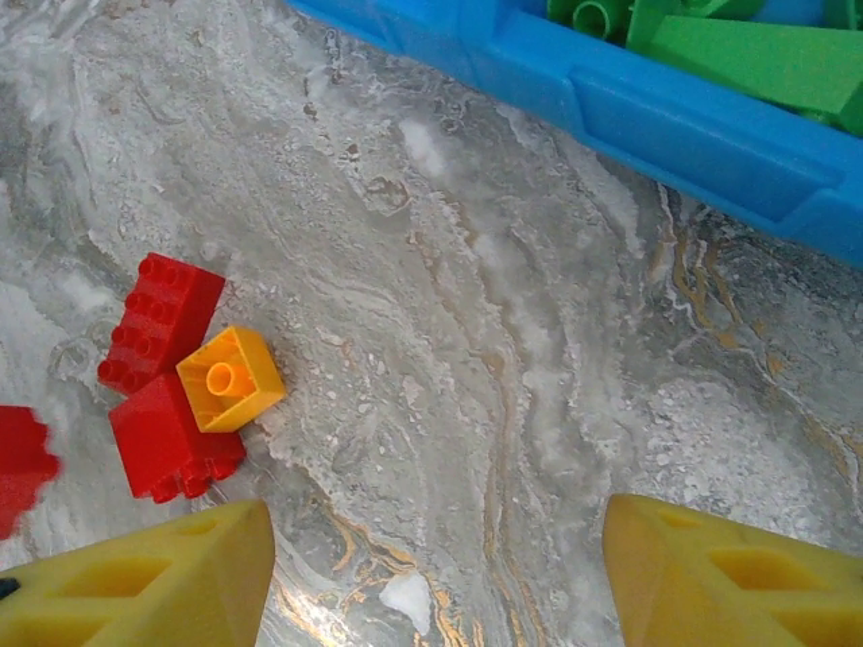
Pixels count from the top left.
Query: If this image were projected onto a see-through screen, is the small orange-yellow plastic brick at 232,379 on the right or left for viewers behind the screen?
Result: Right
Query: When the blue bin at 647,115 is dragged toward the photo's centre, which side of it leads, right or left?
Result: Left
